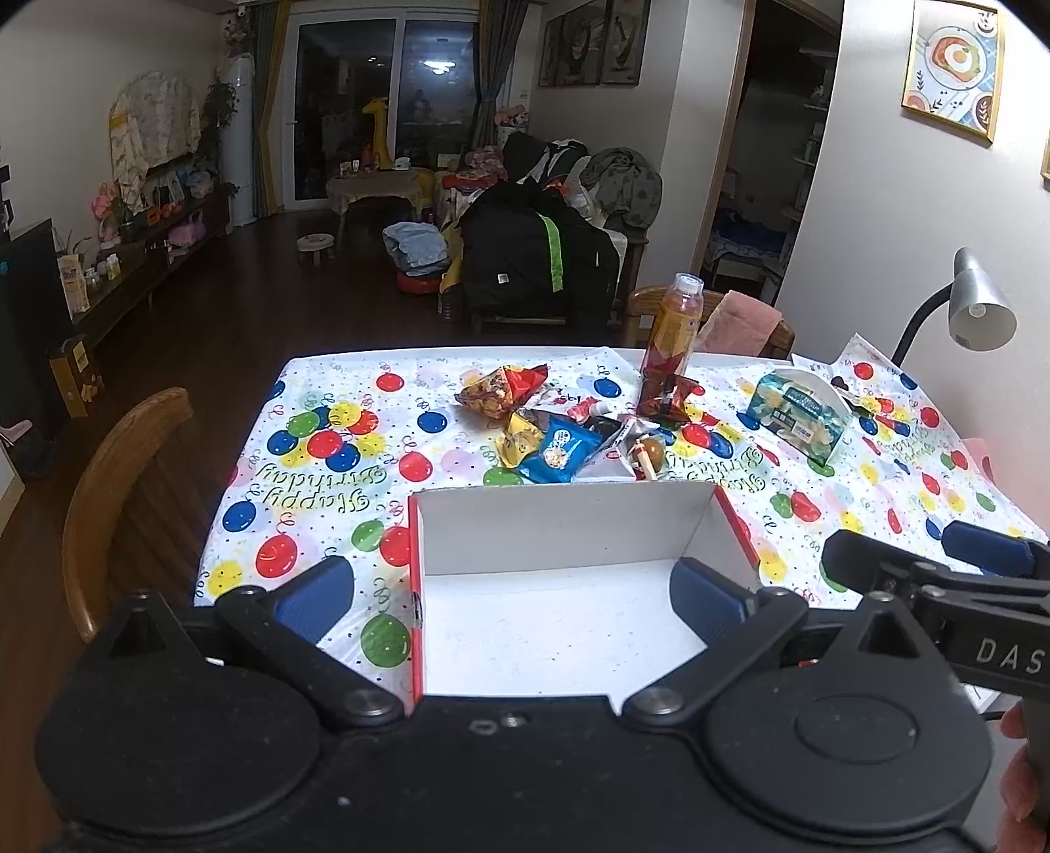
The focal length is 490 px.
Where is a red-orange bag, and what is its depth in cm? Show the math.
Position in the image: (503, 391)
Endpoints: (473, 411), (546, 365)
Span in pixels = √((546 - 473)² + (411 - 365)²) = 86 px
Real span ≈ 11.0 cm
Distance from the camera = focal length × real span / span in pixels = 490 × 11.0 / 86 = 62.7 cm
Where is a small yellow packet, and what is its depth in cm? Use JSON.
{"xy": [522, 437], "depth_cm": 56.9}
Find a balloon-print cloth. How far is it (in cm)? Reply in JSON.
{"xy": [315, 460], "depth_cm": 54.2}
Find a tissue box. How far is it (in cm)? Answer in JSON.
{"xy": [798, 417], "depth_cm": 65.1}
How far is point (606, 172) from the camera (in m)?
2.071
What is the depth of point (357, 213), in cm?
322.8
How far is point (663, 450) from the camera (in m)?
0.594
